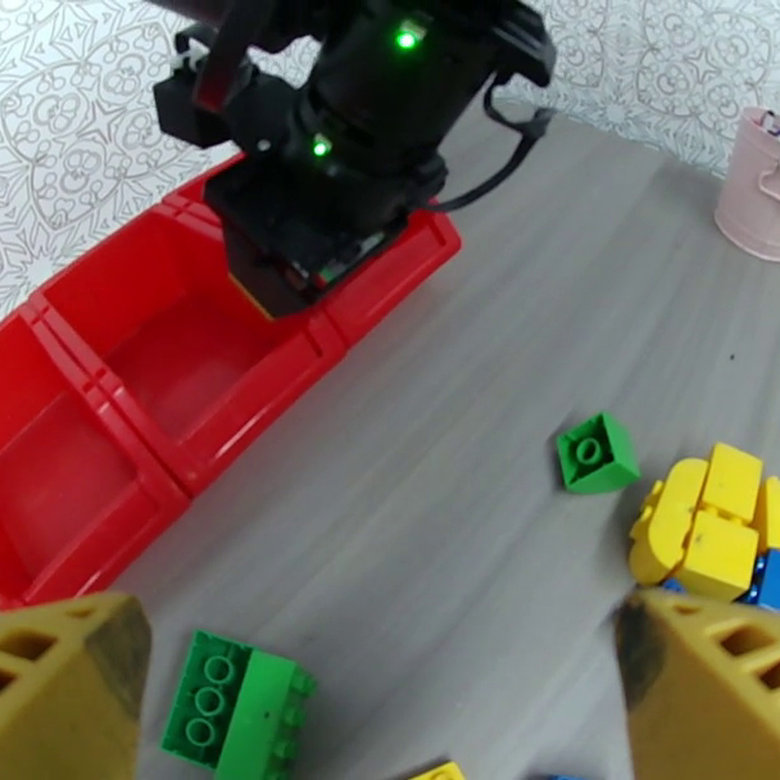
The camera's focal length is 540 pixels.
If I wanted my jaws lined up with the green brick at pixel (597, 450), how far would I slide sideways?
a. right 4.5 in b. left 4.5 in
a. right 4.5 in
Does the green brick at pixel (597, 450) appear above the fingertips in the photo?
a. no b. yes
b. yes
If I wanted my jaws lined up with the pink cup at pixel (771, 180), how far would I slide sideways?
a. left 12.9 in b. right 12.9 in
b. right 12.9 in
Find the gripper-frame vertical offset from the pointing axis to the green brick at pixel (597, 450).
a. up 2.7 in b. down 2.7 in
b. down 2.7 in
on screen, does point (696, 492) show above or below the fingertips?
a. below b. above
b. above
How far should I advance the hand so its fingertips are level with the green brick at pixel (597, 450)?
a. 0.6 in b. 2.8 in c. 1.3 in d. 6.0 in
d. 6.0 in
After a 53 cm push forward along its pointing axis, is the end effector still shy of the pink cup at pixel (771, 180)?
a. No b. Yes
a. No
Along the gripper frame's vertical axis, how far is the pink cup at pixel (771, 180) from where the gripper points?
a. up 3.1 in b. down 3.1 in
a. up 3.1 in
